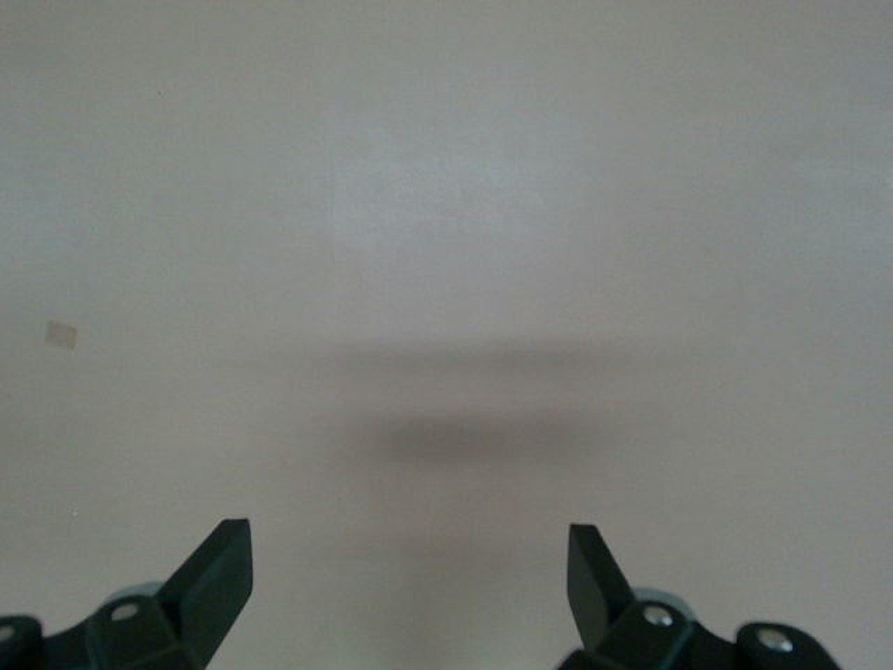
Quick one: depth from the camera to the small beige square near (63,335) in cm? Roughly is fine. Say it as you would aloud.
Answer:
fifty-four centimetres
